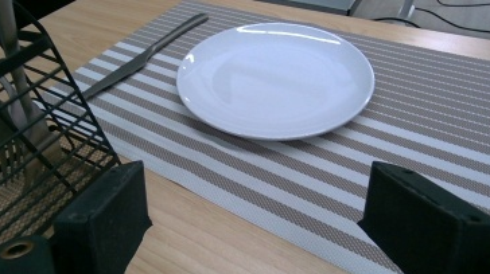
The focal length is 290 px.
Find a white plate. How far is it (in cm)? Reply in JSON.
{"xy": [276, 78], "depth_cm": 31.8}
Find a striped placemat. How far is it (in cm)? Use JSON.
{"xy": [431, 126], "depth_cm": 26.4}
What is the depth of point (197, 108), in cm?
27.9
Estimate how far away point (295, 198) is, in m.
0.23
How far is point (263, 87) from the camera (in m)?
0.31
